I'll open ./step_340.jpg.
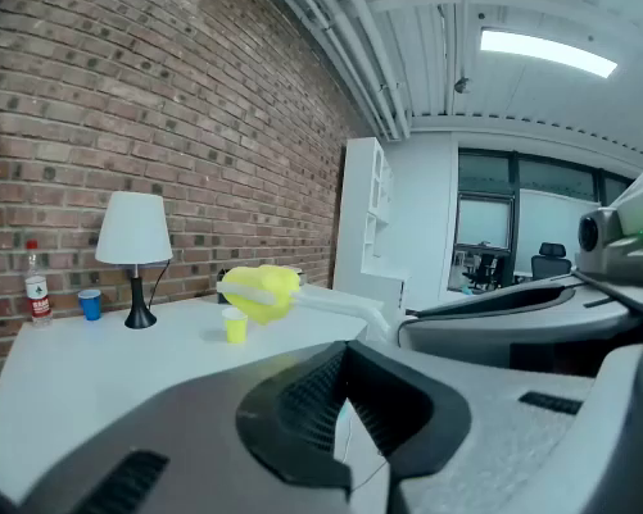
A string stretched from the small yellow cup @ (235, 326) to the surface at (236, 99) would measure 942 millimetres.
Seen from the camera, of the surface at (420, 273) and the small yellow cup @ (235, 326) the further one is the surface at (420, 273).
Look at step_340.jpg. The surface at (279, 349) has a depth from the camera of 476 millimetres.
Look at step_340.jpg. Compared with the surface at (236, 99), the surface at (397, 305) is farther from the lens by 710 millimetres.
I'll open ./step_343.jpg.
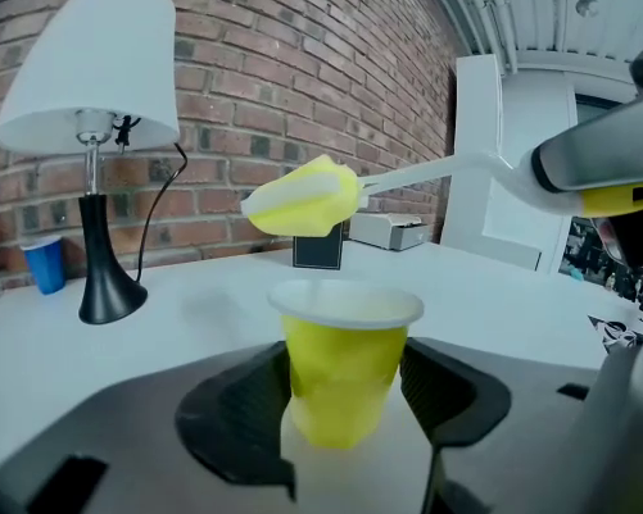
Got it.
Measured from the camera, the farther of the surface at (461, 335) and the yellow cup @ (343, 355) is the surface at (461, 335).
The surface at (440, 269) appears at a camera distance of 384 millimetres.
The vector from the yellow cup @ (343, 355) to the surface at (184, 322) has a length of 203 millimetres.
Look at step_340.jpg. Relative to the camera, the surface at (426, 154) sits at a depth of 2261 millimetres.
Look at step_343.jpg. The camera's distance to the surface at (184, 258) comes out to 344 millimetres.
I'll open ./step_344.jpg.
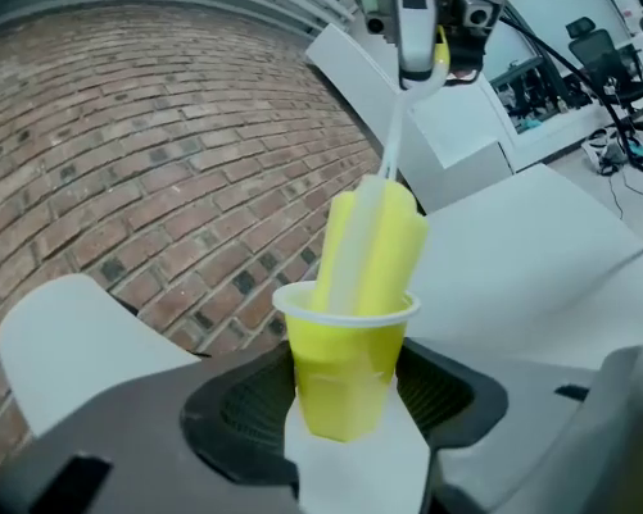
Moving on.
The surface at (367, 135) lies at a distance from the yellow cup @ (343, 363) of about 1404 millimetres.
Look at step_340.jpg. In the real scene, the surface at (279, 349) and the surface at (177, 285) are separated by 504 millimetres, point to point.
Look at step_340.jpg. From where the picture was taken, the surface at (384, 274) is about 1523 millimetres away.
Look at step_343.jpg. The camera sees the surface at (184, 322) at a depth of 189 millimetres.
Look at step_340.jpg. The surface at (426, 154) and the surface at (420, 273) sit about 1678 millimetres from each other.
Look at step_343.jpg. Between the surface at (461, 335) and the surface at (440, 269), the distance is 234 millimetres.
